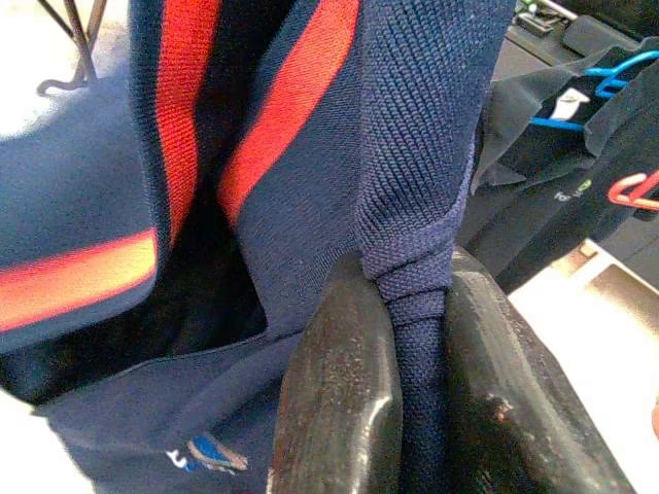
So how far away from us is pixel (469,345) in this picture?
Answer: Relative to the camera, pixel (469,345) sits at a depth of 6.2 cm.
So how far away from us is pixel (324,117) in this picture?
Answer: Relative to the camera, pixel (324,117) sits at a depth of 10.5 cm.
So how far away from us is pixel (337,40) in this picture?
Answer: Relative to the camera, pixel (337,40) sits at a depth of 9.7 cm.
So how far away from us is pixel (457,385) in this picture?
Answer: Relative to the camera, pixel (457,385) sits at a depth of 6.2 cm.
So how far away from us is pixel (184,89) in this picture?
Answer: Relative to the camera, pixel (184,89) sits at a depth of 9.7 cm.
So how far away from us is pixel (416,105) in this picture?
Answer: Relative to the camera, pixel (416,105) sits at a depth of 6.6 cm.
